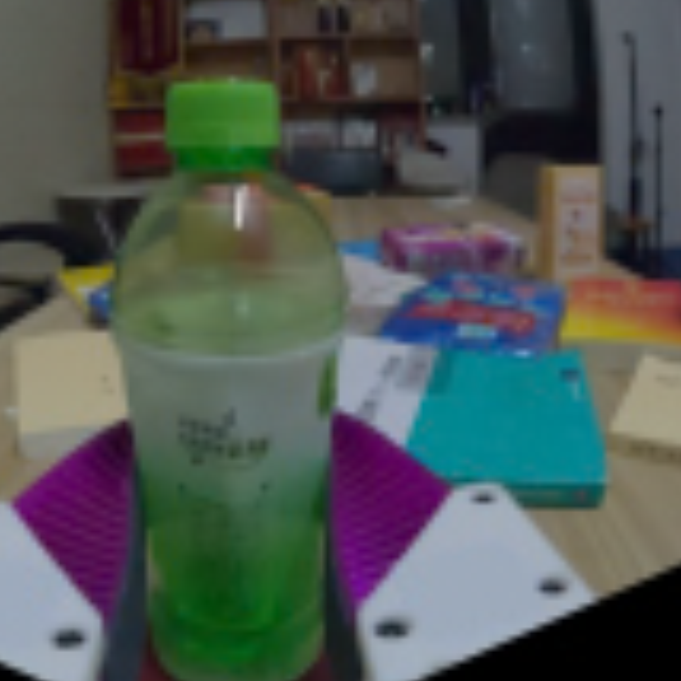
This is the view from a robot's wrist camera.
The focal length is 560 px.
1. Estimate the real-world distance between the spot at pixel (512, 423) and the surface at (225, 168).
0.30 m
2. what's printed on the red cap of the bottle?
the cap is green, not red
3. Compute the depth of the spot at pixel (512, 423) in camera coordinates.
0.35 m
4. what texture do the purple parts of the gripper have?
ridged, with parallel lines
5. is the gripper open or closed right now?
open, around a bottle
